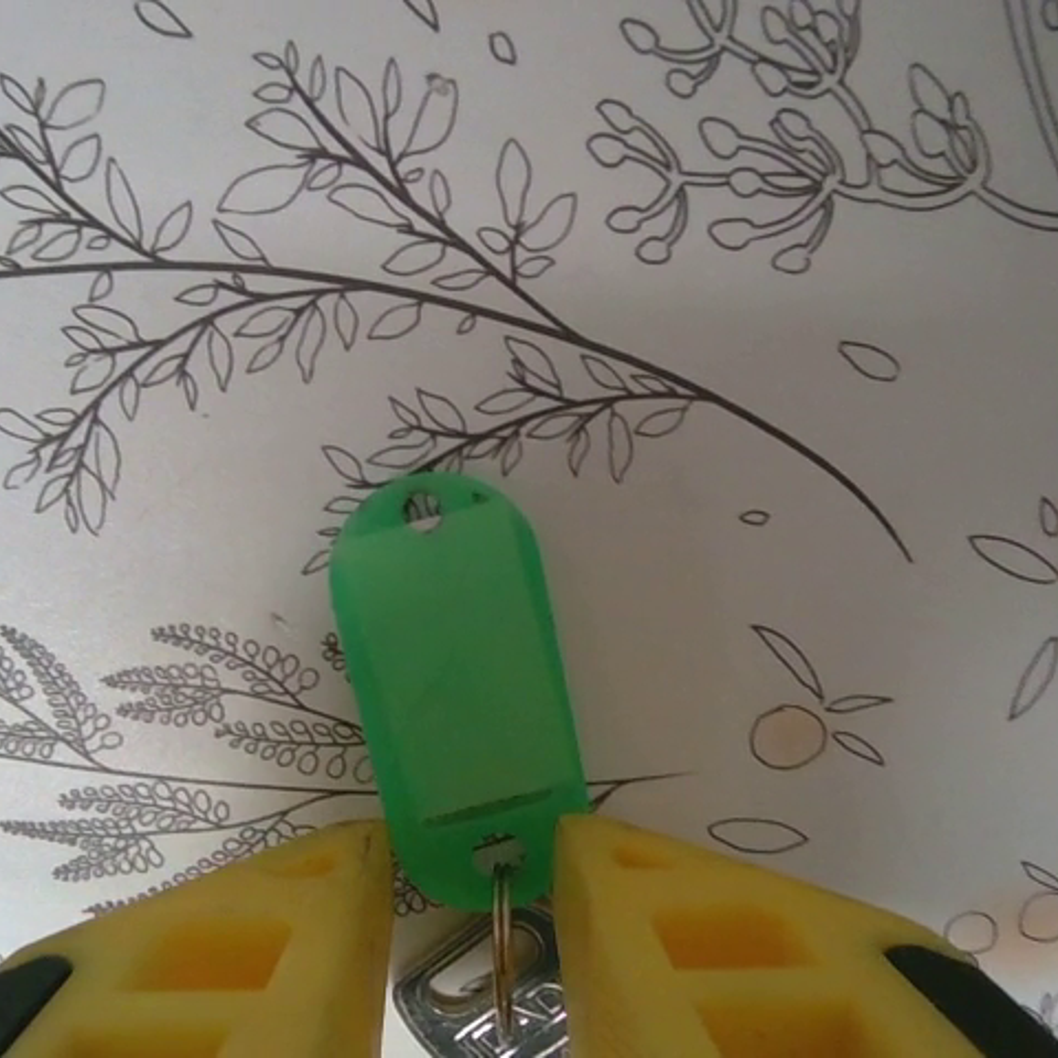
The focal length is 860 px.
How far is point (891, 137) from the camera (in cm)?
8.4
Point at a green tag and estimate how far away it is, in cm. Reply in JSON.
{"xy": [448, 640], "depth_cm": 9.0}
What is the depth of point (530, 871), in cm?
9.5
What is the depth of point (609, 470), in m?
0.090
